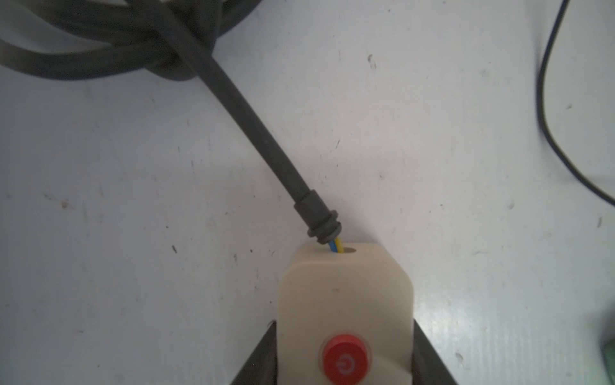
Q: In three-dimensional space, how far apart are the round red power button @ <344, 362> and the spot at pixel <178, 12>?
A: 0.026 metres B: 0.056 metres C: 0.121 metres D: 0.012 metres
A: C
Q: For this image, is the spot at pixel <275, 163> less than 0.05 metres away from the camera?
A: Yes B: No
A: B
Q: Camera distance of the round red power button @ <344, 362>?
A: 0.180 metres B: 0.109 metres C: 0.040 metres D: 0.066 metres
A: D
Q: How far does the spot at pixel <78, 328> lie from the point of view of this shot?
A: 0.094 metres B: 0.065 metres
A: A
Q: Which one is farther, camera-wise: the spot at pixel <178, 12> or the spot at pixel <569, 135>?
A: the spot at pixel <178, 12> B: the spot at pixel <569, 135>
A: B
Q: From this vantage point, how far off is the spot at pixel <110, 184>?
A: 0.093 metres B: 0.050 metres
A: A
